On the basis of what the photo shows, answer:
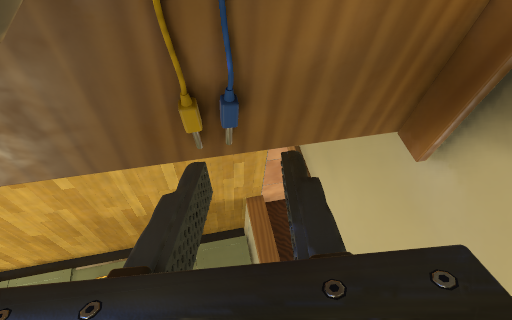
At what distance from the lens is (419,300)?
0.051 metres

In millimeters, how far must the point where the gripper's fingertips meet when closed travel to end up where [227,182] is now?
1724

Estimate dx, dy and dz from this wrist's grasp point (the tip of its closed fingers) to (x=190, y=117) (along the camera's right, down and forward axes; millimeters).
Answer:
(-48, -42, 81)

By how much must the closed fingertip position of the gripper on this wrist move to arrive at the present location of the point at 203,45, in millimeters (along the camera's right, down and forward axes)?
(-32, -88, 49)

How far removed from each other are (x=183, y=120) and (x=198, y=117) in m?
0.012

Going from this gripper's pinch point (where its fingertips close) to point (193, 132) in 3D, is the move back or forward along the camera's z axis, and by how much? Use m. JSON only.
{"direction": "forward", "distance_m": 0.103}

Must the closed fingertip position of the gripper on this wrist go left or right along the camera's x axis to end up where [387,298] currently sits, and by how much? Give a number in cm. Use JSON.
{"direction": "right", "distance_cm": 3.0}

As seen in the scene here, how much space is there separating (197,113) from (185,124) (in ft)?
0.050

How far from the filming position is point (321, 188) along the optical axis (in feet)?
0.363

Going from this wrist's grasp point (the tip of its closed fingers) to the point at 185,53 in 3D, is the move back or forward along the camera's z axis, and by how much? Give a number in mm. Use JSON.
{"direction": "forward", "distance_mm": 51}

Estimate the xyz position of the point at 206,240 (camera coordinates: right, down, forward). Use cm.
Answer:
(-42.5, 69.1, 244.5)

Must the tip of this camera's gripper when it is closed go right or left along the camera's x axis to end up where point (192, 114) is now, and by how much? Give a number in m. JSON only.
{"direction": "left", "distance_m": 0.046}

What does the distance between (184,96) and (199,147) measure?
6.5 cm

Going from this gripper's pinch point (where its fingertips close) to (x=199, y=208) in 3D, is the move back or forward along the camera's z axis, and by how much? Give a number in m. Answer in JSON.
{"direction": "back", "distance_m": 0.025}

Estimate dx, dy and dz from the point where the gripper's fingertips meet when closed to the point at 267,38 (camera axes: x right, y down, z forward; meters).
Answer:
(0.014, -0.095, 0.055)

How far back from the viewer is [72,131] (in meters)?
0.238

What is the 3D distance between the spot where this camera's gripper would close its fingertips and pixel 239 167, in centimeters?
160.0

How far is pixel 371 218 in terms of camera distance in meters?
0.486

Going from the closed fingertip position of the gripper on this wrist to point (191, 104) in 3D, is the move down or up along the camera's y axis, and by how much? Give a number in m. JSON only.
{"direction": "up", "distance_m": 0.051}

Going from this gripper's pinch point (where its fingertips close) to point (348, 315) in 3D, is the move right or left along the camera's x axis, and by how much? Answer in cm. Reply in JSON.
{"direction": "right", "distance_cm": 2.2}
